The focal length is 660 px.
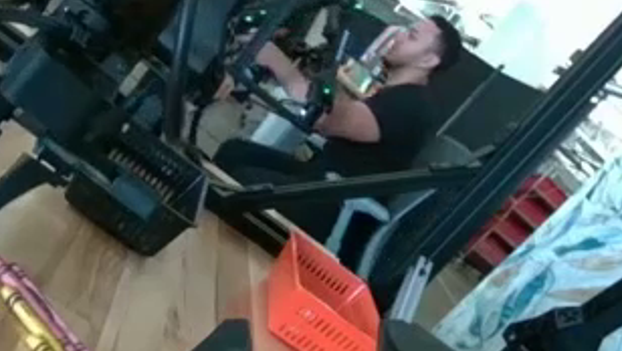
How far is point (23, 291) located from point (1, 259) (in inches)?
1.06

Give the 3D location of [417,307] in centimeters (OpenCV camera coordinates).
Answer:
(12.7, 16.1, 78.9)

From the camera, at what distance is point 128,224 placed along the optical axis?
0.53 metres

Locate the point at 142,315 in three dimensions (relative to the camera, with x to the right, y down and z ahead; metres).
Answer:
(-0.124, 0.103, 0.467)

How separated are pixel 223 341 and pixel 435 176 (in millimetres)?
699

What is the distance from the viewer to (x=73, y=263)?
0.46 meters

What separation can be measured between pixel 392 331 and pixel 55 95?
0.28 m

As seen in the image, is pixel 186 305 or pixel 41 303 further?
pixel 186 305

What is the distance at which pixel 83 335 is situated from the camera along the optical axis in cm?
39.7

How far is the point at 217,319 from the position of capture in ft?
1.79

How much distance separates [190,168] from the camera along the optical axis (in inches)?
26.14

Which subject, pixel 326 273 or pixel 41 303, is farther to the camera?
pixel 326 273

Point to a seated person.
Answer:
[390,83]

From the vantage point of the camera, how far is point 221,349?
0.09 meters

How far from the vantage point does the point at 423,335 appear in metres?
0.10

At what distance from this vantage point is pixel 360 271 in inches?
33.43

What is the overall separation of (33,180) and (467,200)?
0.53 meters
